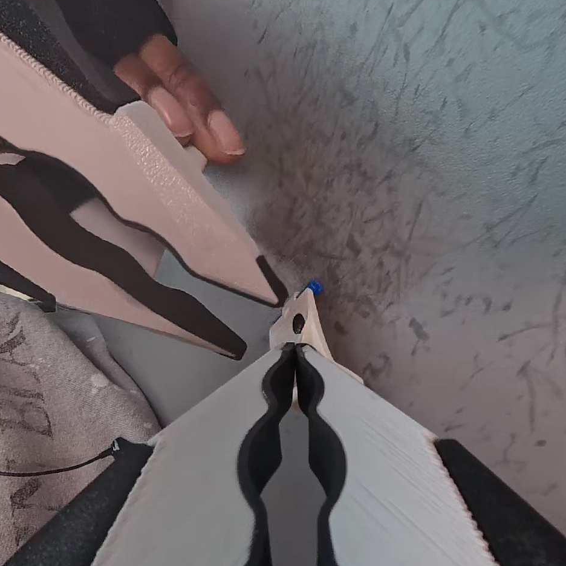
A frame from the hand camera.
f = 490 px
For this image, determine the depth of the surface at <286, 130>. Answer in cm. around 19 centimeters
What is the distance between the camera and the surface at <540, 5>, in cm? around 13 centimeters
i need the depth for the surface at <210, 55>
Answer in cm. around 22 centimeters
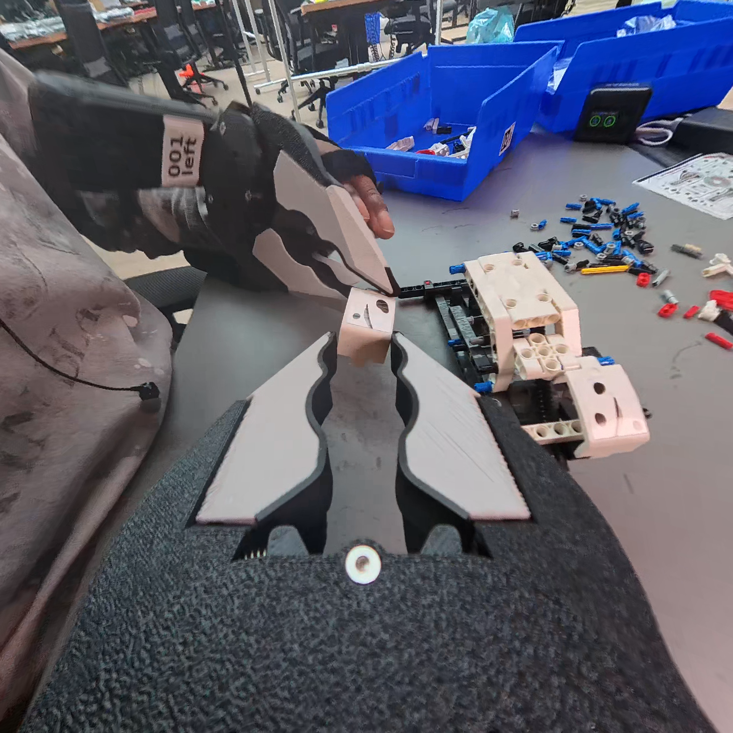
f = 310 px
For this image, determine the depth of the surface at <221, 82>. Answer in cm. around 414 centimeters
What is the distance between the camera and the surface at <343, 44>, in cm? around 250 centimeters
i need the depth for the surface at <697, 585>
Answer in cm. around 15 centimeters
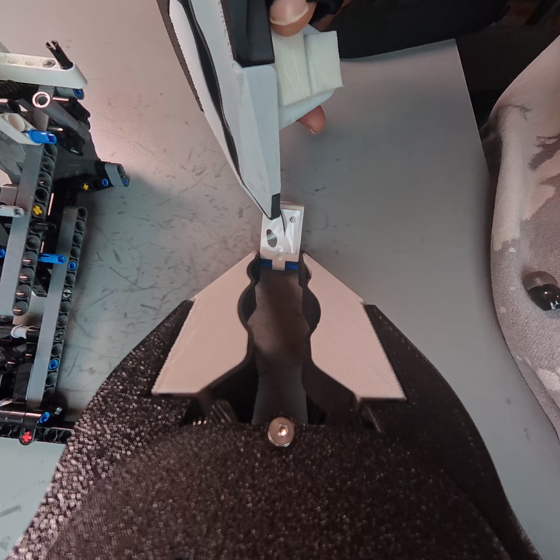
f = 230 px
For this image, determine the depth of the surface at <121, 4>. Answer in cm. around 20 centimeters
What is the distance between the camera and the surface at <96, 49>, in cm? around 19 centimeters
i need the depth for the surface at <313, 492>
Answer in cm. around 4 centimeters
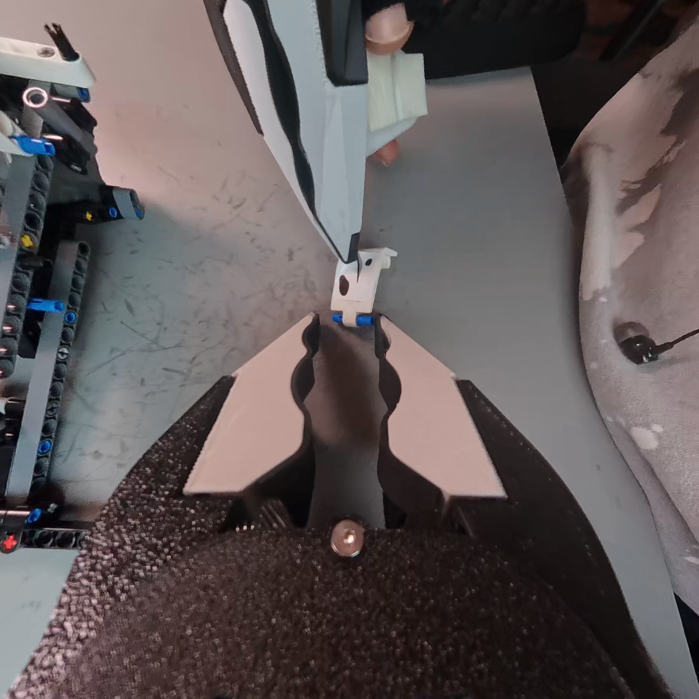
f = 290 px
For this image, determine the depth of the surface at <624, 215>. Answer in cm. around 16 centimeters
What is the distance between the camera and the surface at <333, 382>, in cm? around 15 centimeters
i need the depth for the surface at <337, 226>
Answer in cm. around 13 centimeters
